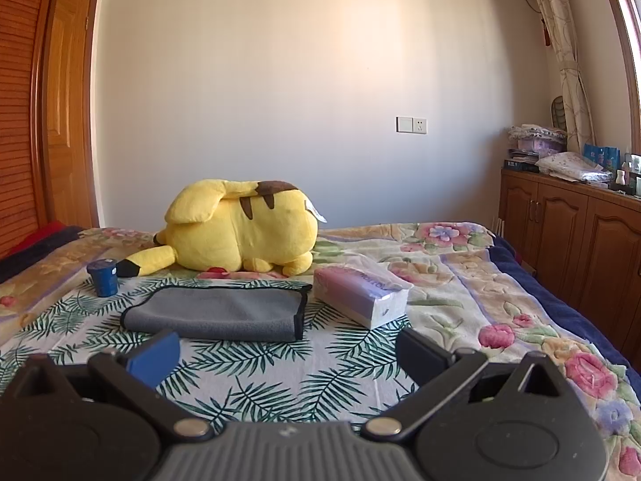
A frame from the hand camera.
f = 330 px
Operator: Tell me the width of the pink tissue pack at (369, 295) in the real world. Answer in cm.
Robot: 9.8
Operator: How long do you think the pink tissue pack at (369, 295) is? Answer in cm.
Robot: 16.3
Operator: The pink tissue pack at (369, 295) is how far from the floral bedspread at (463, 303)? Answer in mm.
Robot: 247
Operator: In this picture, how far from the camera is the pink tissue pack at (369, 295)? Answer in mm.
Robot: 471
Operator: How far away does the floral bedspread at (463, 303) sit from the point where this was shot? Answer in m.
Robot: 0.574
